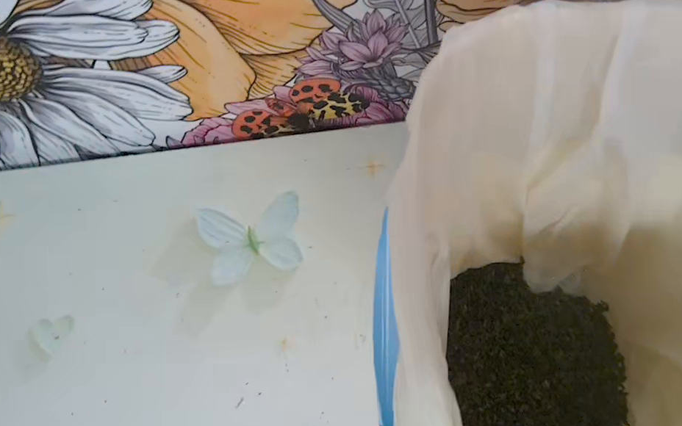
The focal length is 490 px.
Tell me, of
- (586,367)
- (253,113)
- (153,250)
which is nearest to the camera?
(586,367)

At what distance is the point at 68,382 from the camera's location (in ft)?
1.55

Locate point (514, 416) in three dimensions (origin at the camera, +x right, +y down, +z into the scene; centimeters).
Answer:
(15.4, 16.6, 42.3)

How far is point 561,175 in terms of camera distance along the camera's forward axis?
357 mm

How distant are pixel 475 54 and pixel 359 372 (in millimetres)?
296

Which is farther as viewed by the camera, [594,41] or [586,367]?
[586,367]

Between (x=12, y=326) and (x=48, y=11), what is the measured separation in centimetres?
26.1

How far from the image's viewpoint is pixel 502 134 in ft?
1.07

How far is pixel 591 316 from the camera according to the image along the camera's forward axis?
1.493 feet

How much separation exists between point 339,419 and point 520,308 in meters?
0.19

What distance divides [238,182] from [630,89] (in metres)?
0.39

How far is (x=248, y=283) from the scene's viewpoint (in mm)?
500

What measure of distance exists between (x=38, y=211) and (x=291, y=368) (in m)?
0.30

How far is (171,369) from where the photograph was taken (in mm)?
473

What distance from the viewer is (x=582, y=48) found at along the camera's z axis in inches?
10.73

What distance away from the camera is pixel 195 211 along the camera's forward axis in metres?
0.54

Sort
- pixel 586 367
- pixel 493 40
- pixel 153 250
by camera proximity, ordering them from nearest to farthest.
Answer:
pixel 493 40, pixel 586 367, pixel 153 250

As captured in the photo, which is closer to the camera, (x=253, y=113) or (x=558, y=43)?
(x=558, y=43)

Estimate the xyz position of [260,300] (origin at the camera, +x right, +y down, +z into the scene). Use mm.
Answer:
(-72, 77, 493)

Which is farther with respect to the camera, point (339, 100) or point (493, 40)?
point (339, 100)

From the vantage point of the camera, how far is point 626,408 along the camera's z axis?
0.42m

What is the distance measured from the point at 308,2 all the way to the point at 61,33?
0.674 ft

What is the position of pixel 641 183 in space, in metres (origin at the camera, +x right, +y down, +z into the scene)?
(0.231, -0.021, 0.348)
